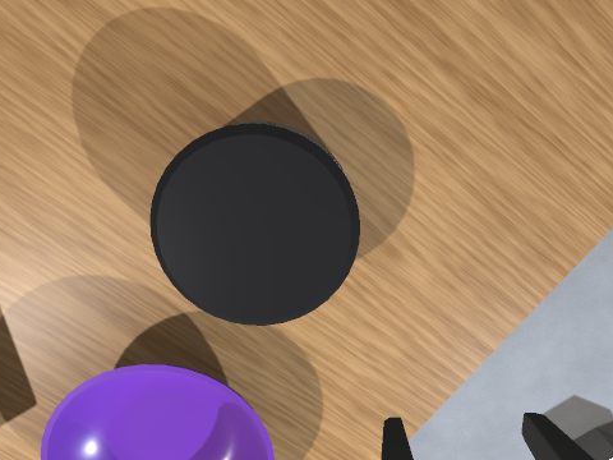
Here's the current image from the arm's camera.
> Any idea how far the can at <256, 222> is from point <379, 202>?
65 mm
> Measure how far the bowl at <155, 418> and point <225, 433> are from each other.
37 mm
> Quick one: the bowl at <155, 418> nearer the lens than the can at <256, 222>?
no
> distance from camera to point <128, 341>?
235 mm
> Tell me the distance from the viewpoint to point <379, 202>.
215 mm
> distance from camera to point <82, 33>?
198 mm
